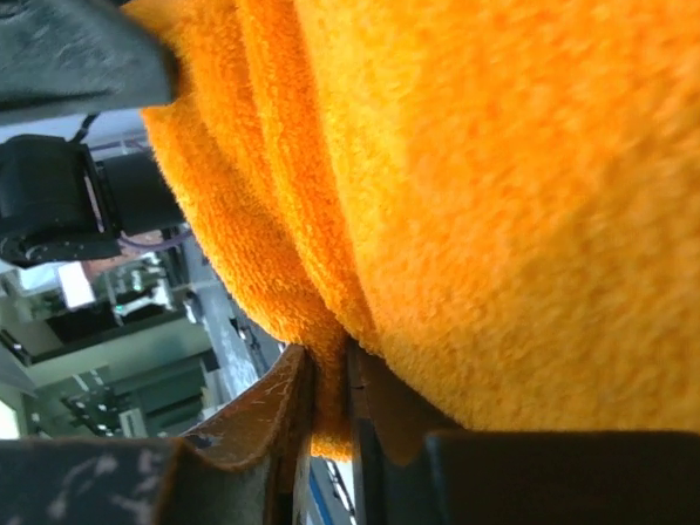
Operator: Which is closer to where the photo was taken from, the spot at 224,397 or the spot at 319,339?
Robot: The spot at 319,339
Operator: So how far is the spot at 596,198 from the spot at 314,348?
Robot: 0.08 m
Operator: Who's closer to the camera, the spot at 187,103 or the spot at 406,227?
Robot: The spot at 406,227
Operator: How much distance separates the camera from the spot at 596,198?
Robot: 0.07 m
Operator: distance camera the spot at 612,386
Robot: 0.07 m
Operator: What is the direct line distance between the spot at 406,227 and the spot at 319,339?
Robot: 0.04 m
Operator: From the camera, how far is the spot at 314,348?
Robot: 0.13 m
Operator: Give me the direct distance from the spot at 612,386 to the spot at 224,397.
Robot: 0.85 m
